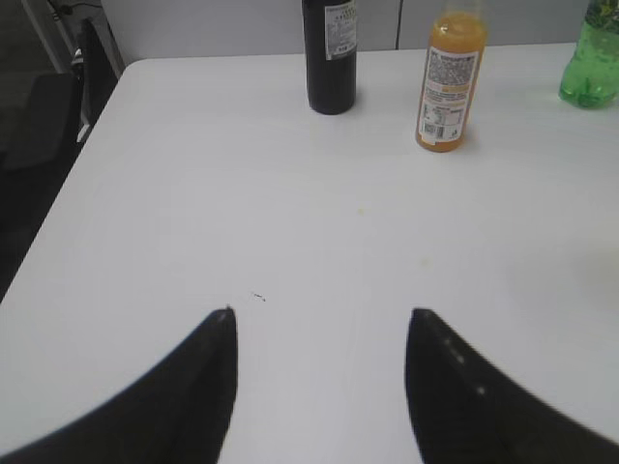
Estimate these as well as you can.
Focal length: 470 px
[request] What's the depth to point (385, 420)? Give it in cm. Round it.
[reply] About 33 centimeters from the camera.
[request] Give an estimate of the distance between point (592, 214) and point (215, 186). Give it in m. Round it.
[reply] Approximately 0.37 meters.
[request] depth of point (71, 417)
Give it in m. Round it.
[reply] About 0.34 meters.
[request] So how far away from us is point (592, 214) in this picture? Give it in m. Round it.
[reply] 0.45 meters.
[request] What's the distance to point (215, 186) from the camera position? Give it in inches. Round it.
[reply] Looks like 19 inches.
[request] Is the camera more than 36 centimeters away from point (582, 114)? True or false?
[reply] true
